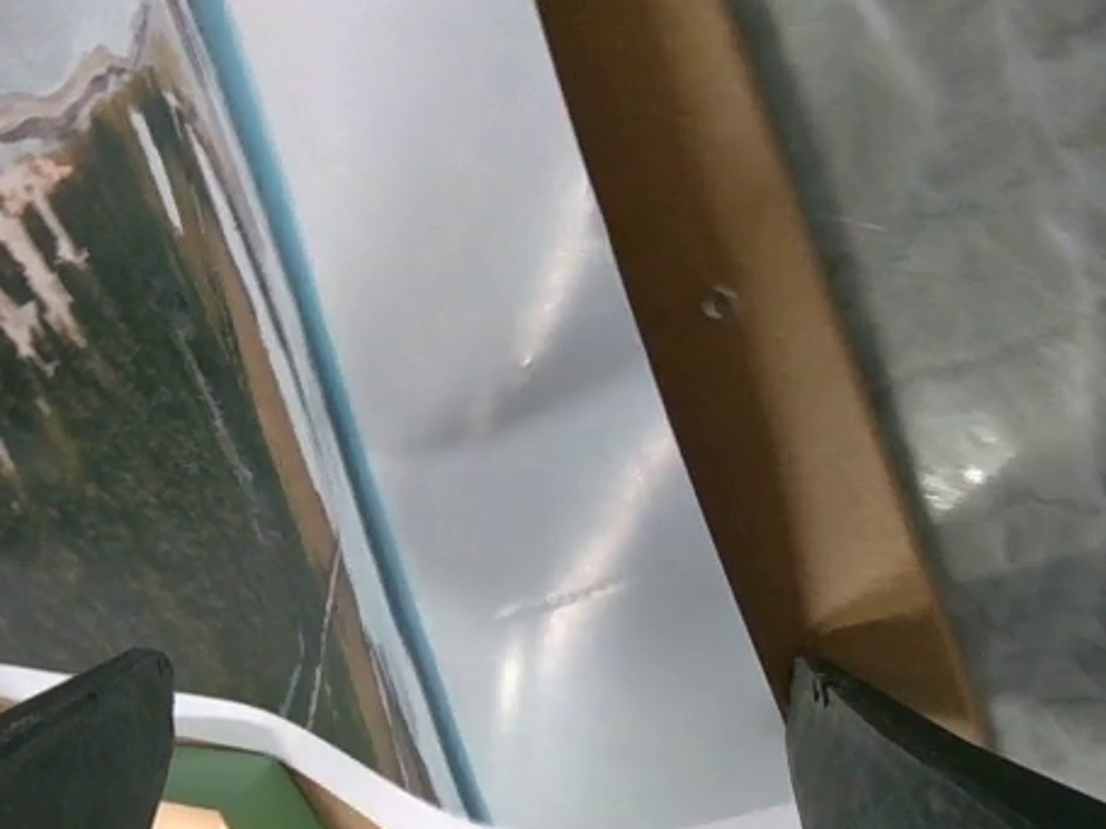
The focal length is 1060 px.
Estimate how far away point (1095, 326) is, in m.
0.106
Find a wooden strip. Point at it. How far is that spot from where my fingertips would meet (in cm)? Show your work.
Where the fingertips would meet: at (474, 672), depth: about 14.9 cm
Wooden strip: at (757, 373), depth: about 12.8 cm
Ahead = object depth - fingertip depth = 12.8 - 14.9 = -2.1 cm
Right of the fingertips: about 3.5 cm
Down from the fingertips: about -3.9 cm
Total distance = sqrt(ahead^2 + right^2 + down^2) = sqrt((-2.1)^2 + 3.5^2 + (-3.9)^2) = 5.6 cm
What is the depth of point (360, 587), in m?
0.199
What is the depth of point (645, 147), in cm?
12.0
